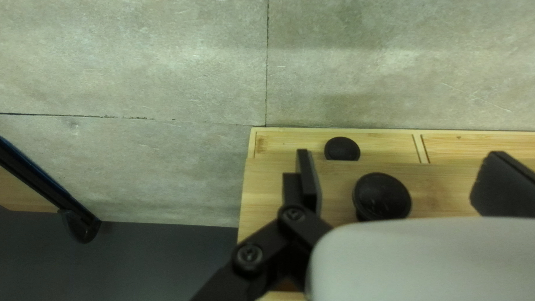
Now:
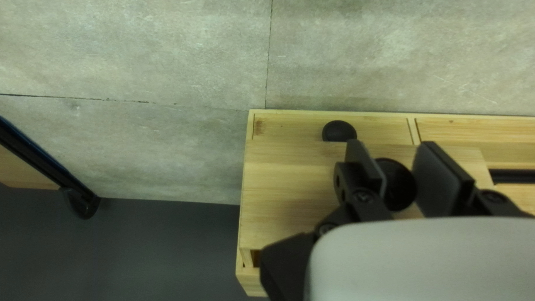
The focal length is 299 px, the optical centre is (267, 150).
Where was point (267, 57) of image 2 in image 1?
[266, 68]
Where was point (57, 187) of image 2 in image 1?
[56, 209]
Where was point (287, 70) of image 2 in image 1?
[287, 81]
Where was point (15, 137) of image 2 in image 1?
[15, 158]
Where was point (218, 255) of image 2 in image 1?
hidden
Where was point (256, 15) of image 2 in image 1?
[252, 23]
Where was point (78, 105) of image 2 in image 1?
[76, 123]
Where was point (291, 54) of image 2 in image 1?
[290, 64]
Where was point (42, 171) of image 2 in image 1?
[41, 193]
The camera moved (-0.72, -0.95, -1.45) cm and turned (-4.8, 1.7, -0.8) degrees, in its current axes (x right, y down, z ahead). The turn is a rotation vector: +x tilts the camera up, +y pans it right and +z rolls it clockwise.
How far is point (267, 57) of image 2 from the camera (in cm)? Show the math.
Same point in image 1: (266, 68)
Lens distortion: small
Without the rotation = (266, 68) rotated by (4.8, -1.7, 0.8) degrees = (258, 40)
Shift in y = 40 − 57 = -17 px
Pixels from centre = 40 − 150 = -110 px
Depth = (focal length × move down − pixels from centre × move ahead) / shift = (299 × (-0.95) − (-110) × (-1.45)) / (-17) = (-284.05 − 159.5) / (-17) = -443.55 / (-17) = 26.1 cm
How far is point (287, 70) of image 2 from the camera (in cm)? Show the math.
Same point in image 1: (287, 81)
Lens distortion: small
Without the rotation = (287, 81) rotated by (4.8, -1.7, 0.8) degrees = (280, 54)
Shift in y = 54 − 70 = -16 px
Pixels from centre = 54 − 150 = -96 px
Depth = (focal length × move down − pixels from centre × move ahead) / shift = (299 × (-0.95) − (-96) × (-1.45)) / (-16) = (-284.05 − 139.2) / (-16) = -423.25 / (-16) = 26.5 cm
